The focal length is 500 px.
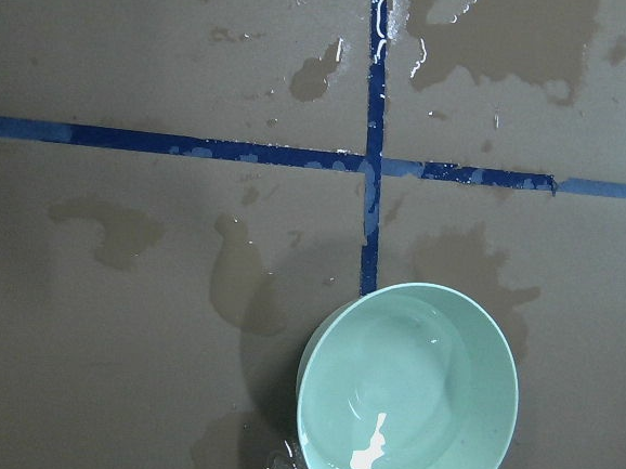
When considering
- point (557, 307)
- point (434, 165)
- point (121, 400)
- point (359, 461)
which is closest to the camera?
point (121, 400)

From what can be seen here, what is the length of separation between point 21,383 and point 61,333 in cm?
2.9

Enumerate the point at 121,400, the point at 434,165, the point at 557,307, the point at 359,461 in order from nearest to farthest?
1. the point at 121,400
2. the point at 359,461
3. the point at 434,165
4. the point at 557,307

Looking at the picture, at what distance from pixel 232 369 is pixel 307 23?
19.3cm

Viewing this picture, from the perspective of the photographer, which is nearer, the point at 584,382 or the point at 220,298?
the point at 220,298

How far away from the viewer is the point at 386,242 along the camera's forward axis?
29.2cm

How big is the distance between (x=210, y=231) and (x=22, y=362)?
4.28 inches

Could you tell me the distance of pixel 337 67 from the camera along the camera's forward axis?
28.4 centimetres

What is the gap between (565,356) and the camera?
1.074 feet

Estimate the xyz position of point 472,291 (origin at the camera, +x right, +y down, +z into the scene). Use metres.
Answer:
(0.097, 0.035, 0.308)

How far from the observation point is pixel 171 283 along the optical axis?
257 mm

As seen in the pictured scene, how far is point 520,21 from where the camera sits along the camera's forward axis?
1.047 feet

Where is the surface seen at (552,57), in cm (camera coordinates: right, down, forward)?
(15.4, -11.4, 32.6)

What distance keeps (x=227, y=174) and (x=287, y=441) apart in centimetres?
14.8

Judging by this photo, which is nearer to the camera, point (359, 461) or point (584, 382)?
point (359, 461)

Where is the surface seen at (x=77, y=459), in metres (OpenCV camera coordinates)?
(-0.115, 0.110, 0.244)

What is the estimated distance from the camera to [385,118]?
0.959ft

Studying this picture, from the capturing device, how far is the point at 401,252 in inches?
11.61

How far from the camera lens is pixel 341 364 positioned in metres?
0.28

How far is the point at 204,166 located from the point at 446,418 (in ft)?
0.64

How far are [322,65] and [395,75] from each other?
0.148ft

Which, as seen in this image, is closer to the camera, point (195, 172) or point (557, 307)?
point (195, 172)

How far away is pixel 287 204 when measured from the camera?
27.5 centimetres
